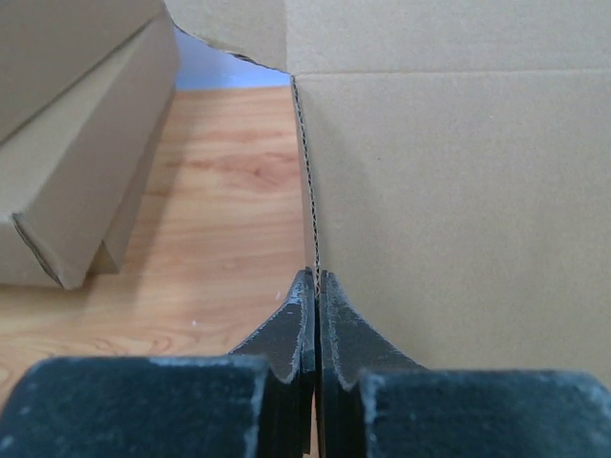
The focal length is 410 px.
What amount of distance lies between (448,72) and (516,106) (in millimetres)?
37

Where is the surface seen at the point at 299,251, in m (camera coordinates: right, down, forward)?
(-0.005, 0.019, 0.348)

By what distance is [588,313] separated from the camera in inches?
8.25

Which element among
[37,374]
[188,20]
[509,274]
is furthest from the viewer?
[509,274]

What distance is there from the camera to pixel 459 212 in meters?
0.191

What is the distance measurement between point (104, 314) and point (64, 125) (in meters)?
0.136

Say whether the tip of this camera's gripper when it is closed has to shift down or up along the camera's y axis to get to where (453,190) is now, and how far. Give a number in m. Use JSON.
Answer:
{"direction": "up", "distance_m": 0.037}

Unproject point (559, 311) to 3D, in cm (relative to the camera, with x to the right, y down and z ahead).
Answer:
(13.3, 4.3, 20.8)

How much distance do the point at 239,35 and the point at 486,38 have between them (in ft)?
0.357

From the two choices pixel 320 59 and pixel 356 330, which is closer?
pixel 356 330

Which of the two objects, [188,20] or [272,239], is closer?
[188,20]

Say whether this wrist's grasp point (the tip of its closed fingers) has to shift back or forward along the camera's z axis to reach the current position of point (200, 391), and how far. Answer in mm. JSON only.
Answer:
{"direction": "back", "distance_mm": 116}

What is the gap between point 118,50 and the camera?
12.00 inches

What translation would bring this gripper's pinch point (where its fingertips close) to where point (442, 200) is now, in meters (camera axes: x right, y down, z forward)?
(0.058, -0.032, 0.040)

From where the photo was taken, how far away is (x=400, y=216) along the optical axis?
0.186m

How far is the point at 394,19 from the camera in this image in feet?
0.576

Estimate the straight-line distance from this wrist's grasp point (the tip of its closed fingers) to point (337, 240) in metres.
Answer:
0.033

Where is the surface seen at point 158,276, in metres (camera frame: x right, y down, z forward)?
(-0.114, 0.037, 0.328)

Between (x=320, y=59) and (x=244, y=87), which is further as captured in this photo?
(x=244, y=87)

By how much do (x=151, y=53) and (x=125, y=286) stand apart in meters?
0.186

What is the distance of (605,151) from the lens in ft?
0.629

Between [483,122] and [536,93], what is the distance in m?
0.028

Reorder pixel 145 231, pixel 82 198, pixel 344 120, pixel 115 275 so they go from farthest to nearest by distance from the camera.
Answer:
pixel 145 231 → pixel 115 275 → pixel 82 198 → pixel 344 120

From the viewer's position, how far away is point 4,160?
0.741 ft

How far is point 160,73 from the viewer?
359 mm

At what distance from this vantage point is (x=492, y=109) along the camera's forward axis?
0.187 m
